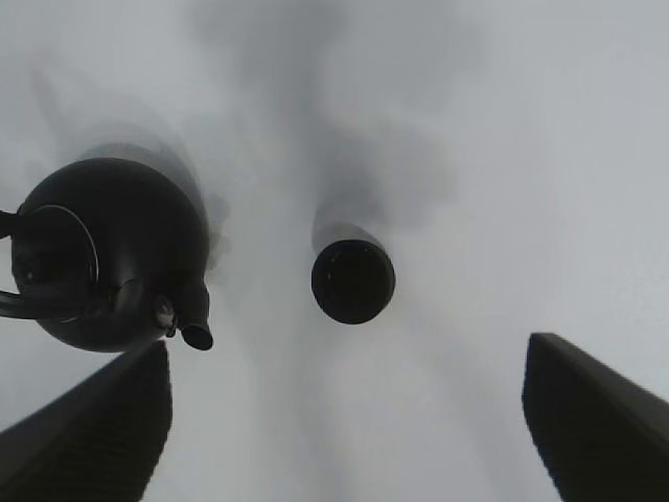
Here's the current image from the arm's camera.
> Quick one: depth of the spot at <433, 294>?
321 mm.
> What's the depth to the spot at <237, 42>?
340 mm from the camera.
> Please report the distance between the lens and the spot at <510, 208>.
Looks like 304 mm.
> Checking: how far is the spot at <477, 468> from my camera right now?
Close to 314 mm.
> Range to the spot at <535, 137>?
Its depth is about 296 mm.
> Please tell me the depth of the spot at <418, 170> as seen from the camera.
The spot at <418, 170> sits about 318 mm away.
> Find the distance between the spot at <336, 149> and the camera.
It's about 331 mm away.
